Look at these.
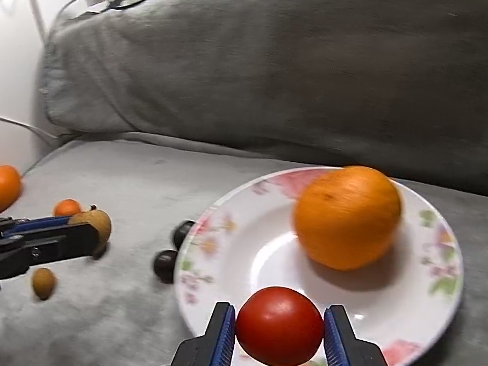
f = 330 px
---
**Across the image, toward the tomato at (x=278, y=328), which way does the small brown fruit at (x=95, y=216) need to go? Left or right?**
Right.

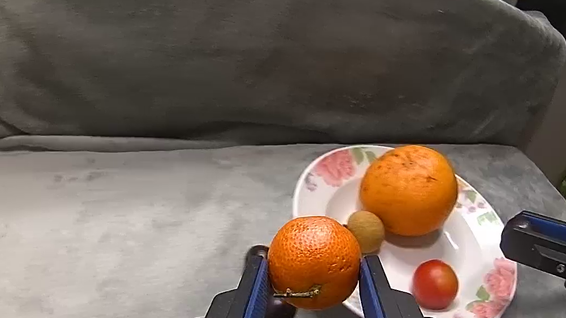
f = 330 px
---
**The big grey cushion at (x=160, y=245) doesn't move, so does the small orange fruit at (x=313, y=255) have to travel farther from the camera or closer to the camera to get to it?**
Farther.

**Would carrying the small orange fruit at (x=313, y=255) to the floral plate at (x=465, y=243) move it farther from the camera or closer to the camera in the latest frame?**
Farther.

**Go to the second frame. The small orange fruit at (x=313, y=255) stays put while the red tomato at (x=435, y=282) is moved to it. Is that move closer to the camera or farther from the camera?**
Closer.

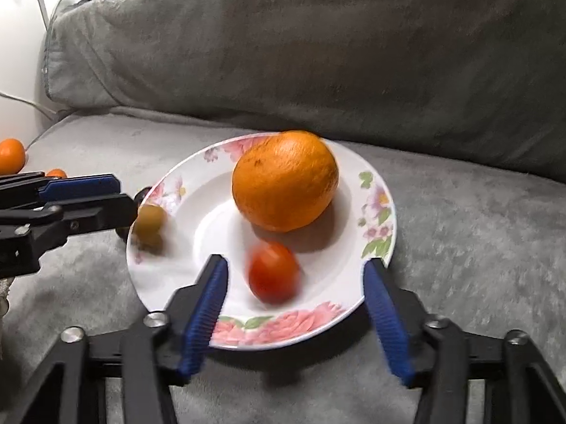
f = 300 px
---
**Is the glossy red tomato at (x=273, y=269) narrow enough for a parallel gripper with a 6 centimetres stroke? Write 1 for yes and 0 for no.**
1

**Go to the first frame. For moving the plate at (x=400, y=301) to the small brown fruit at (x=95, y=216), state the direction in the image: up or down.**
Up.

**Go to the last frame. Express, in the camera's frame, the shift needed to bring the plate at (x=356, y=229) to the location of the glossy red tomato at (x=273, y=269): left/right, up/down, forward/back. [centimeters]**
Left 5.2 centimetres, down 1.7 centimetres and back 3.0 centimetres.

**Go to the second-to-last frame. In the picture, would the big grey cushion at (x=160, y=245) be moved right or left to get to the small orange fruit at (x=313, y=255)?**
Right.

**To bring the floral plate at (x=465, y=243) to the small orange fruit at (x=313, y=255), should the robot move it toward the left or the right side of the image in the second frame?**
Left.

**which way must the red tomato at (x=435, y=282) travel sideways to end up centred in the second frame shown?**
Left.

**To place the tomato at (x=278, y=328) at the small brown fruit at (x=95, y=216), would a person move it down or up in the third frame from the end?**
Up.

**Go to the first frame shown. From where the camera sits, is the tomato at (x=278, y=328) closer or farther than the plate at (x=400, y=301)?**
Closer.

